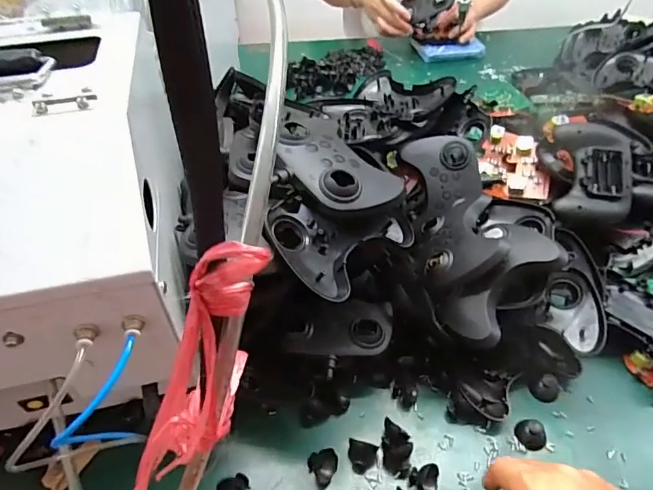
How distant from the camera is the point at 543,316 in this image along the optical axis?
0.441m

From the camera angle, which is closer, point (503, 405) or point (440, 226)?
point (503, 405)

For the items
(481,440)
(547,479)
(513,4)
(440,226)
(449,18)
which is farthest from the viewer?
(513,4)

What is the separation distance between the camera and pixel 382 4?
3.178 feet

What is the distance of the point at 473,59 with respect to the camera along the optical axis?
3.295 feet

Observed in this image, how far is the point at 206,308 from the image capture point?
0.595ft

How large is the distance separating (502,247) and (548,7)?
3.791ft

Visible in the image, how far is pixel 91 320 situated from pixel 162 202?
0.103 meters

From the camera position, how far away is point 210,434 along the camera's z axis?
0.651 feet

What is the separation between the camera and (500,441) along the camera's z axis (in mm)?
418

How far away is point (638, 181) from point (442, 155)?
9.39 inches

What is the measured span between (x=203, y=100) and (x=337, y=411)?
1.168ft

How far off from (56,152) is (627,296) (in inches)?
21.11

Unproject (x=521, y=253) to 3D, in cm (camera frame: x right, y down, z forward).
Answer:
(17.7, 0.7, 42.5)

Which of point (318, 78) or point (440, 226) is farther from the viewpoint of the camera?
point (318, 78)

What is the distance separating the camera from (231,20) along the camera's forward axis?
89.5cm

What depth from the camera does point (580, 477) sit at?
302 mm

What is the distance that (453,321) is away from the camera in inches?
16.75

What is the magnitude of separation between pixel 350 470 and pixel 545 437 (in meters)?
0.175

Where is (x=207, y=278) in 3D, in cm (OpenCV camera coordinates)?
(-4.3, 1.2, 17.0)

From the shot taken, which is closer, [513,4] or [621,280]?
[621,280]

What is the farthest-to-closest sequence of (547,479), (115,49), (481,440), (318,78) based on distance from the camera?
(318,78)
(481,440)
(115,49)
(547,479)

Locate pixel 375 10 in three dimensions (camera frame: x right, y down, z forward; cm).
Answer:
(10.4, -49.0, 98.1)
